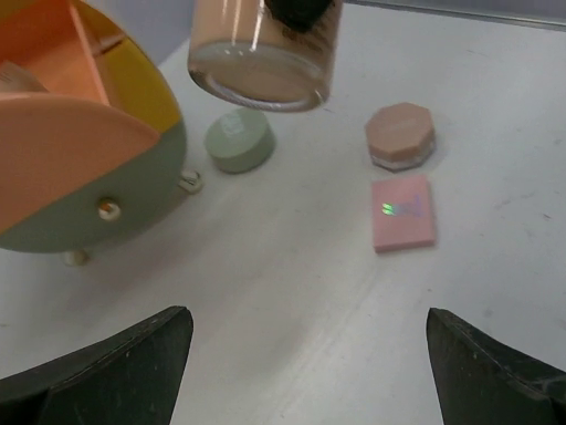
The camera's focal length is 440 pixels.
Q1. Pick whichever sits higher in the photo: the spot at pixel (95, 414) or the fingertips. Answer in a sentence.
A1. In the photo, the fingertips appear higher than the spot at pixel (95, 414).

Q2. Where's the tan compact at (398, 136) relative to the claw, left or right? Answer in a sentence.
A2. From the hand's current position, the tan compact at (398, 136) is to the right.

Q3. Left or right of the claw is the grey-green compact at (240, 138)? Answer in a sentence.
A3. The side of the gripper that the grey-green compact at (240, 138) is on is the left.

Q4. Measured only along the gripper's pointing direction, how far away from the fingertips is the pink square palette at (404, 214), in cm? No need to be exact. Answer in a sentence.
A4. Depth-wise, along the approach, the pink square palette at (404, 214) lies in front of the fingers by 20 cm.

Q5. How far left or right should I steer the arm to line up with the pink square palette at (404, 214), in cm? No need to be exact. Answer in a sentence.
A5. The off-center distance of the pink square palette at (404, 214) from the gripper centerline is 8 cm right.

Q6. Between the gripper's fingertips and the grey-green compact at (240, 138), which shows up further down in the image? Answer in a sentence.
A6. In the image, the gripper's fingertips appear further down.

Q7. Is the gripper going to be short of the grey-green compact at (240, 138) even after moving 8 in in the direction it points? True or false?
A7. true

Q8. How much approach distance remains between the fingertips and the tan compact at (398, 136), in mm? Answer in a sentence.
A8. Counting only the direction the gripper points, the tan compact at (398, 136) is ahead of the jaw tips by 274 mm.

